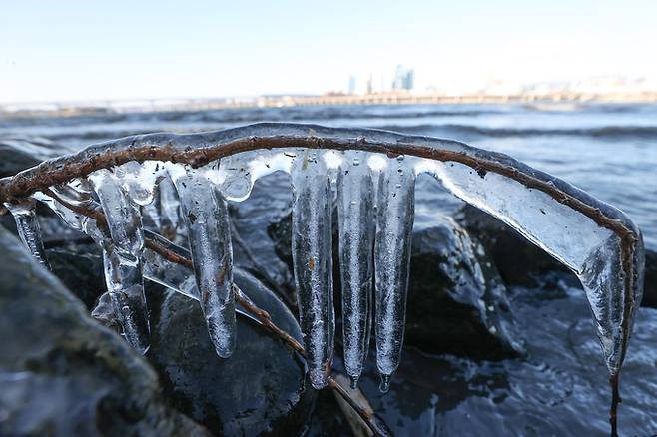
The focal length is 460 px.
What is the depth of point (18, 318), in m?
0.174
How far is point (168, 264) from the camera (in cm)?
35.3
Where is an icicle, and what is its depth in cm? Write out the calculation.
Position in the image: (313, 260)
Edges: (309, 151), (319, 388)
Span in the image = sqrt((319 - 309)^2 + (388 - 151)^2) = 237 px
Real span ≈ 15.9 cm
Depth = focal length * real span / span in the image = 460 * 15.9 / 237 = 30.9 cm
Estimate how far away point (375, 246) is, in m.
0.321
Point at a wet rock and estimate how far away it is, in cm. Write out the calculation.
Position in the image: (441, 292)
Edges: (282, 217), (521, 344)
Span in the image = sqrt((521 - 282)^2 + (344 - 217)^2) = 271 px
Real span ≈ 33.0 cm
Depth = focal length * real span / span in the image = 460 * 33.0 / 271 = 56.0 cm
